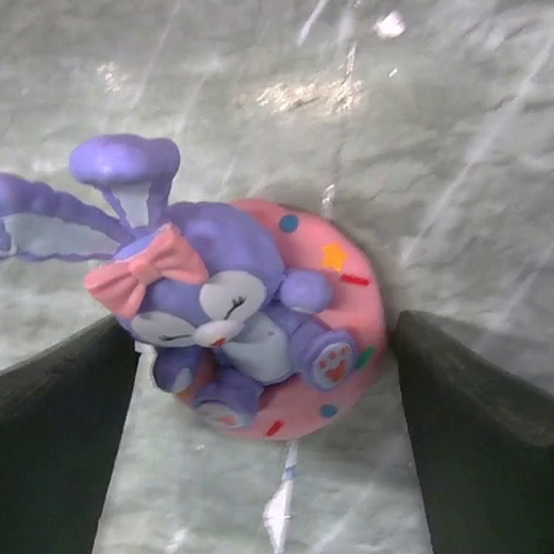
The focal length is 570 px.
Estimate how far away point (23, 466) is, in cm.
8.8
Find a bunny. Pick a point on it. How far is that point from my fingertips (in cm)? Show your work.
Where the fingertips would meet: pixel (264, 327), depth ~ 14.9 cm
Bunny: pixel (195, 277), depth ~ 10.9 cm
Ahead = object depth - fingertip depth = 10.9 - 14.9 = -4.0 cm
Right of the fingertips ~ -1.2 cm
Down from the fingertips ~ -1.4 cm
Distance = sqrt(ahead**2 + right**2 + down**2) = sqrt((-4.0)**2 + (-1.2)**2 + (-1.4)**2) = 4.4 cm
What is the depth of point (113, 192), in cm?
9.1
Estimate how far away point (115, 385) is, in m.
0.132
